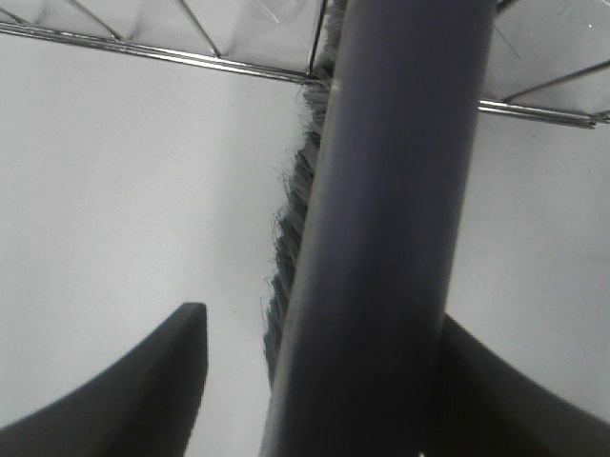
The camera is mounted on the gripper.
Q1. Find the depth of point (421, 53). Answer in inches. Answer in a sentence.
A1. In camera coordinates, point (421, 53) has a depth of 3.7 in.

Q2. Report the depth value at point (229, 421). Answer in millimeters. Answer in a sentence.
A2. The camera is separated from point (229, 421) by 214 mm.

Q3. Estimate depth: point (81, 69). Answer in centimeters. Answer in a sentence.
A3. Along the camera's viewing axis, point (81, 69) is 19.4 cm out.

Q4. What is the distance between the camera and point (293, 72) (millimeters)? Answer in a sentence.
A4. Along the camera's viewing axis, point (293, 72) is 194 mm out.

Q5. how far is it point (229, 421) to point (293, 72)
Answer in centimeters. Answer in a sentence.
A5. In the real scene, point (229, 421) and point (293, 72) are separated by 15.4 cm, point to point.

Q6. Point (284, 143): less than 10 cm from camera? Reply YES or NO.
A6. NO

